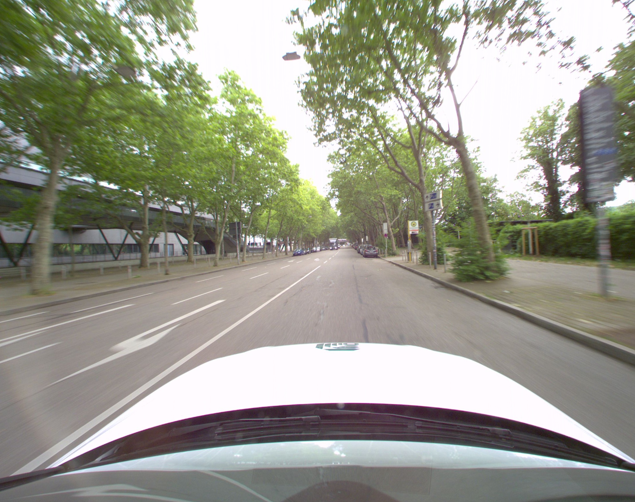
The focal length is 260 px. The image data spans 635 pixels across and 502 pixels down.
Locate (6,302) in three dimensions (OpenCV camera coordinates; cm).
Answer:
(-1194, 194, 1105)

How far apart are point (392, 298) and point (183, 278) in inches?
621

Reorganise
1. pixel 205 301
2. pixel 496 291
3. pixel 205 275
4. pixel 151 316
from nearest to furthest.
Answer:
pixel 151 316
pixel 496 291
pixel 205 301
pixel 205 275

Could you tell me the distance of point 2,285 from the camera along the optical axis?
17343mm

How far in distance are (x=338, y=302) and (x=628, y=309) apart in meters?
6.11

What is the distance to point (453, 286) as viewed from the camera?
30.3ft

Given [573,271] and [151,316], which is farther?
[573,271]

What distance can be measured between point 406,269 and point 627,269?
9368 mm

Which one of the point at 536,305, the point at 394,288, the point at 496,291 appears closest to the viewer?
the point at 536,305

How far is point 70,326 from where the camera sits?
6580mm

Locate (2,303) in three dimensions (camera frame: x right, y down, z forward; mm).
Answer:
(-12133, 1961, 11105)

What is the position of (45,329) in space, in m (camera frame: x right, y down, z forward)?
(-6.15, 1.75, 6.48)

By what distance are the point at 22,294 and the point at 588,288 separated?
72.9 ft

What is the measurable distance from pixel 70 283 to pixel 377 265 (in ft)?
65.4

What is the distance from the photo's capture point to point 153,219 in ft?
121

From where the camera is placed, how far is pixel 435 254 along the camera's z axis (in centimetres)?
1638

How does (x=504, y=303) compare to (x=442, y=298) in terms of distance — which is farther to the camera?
(x=442, y=298)

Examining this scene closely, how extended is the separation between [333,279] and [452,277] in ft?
16.9

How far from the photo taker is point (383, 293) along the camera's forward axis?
8338 mm

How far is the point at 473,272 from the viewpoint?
9420mm

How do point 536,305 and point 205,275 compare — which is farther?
point 205,275

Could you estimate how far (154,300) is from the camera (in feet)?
31.3

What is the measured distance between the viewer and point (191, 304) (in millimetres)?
8246
